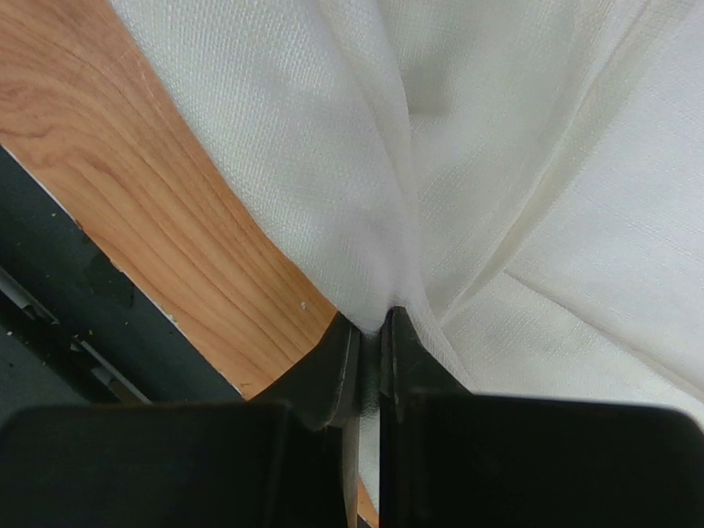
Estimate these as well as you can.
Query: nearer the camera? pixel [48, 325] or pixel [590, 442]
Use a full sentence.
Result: Pixel [48, 325] and pixel [590, 442] differ in depth, and the closer of them is pixel [590, 442].
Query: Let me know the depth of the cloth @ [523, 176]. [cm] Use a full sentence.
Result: The camera sees the cloth @ [523, 176] at a depth of 15.0 cm.
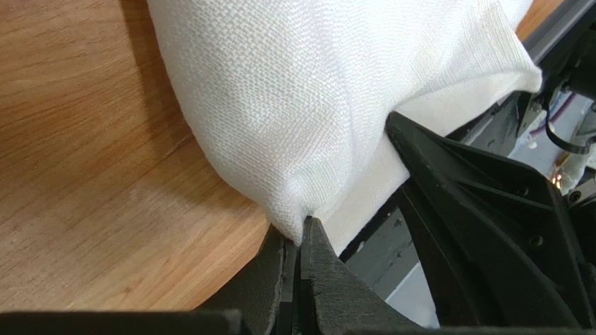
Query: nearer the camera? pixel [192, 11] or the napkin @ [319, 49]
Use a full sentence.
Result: Pixel [192, 11] and the napkin @ [319, 49] differ in depth, and the closer of them is pixel [192, 11].
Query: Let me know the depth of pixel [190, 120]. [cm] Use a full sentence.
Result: The camera sees pixel [190, 120] at a depth of 12.1 cm.
